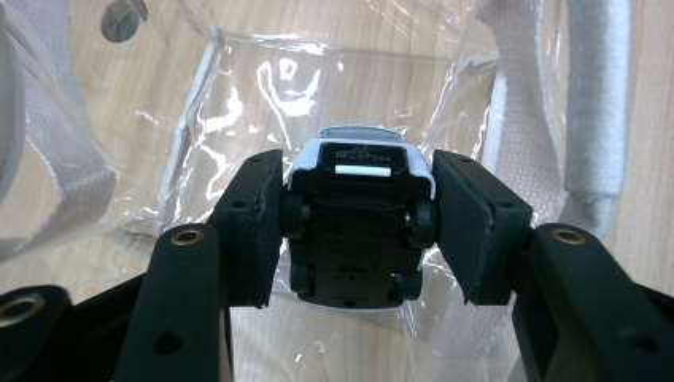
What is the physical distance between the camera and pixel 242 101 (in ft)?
0.950

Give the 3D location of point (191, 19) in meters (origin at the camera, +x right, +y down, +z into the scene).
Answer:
(-0.134, -0.157, 0.314)

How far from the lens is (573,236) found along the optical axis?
7.3 centimetres

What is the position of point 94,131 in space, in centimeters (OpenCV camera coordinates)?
(-22.9, -5.7, 32.4)

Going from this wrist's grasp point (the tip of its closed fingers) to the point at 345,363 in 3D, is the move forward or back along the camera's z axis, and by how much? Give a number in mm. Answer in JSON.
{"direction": "forward", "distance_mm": 134}

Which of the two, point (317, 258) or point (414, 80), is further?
point (414, 80)

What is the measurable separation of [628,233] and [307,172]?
0.225 metres

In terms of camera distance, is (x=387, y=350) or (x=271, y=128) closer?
(x=387, y=350)

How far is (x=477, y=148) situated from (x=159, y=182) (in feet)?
0.848

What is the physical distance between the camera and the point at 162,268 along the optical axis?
2.51 inches

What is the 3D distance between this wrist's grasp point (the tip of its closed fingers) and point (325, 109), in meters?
0.176

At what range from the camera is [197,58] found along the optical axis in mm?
307

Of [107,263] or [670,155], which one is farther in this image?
[107,263]

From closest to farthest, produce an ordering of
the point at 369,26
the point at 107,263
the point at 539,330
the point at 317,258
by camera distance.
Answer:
the point at 539,330, the point at 317,258, the point at 369,26, the point at 107,263

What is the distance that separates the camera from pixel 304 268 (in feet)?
0.376

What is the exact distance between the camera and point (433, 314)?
9.19 inches

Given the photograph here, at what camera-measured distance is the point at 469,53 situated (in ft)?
0.826

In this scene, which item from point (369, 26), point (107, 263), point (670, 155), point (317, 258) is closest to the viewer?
point (317, 258)

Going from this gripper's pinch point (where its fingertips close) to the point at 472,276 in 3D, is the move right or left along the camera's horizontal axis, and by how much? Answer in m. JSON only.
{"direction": "right", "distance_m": 0.028}

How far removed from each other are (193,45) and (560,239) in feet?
1.080

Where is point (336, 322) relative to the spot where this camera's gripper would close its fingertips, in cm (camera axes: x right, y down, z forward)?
(-0.5, 9.9, 13.9)

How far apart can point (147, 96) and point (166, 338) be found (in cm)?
32.2

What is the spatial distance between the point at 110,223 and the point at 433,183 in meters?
0.305

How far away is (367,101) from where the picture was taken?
0.266 meters

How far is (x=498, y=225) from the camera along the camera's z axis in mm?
76

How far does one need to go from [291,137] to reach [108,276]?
0.655 ft

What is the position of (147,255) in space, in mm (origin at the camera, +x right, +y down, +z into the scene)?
(-161, 54, 290)
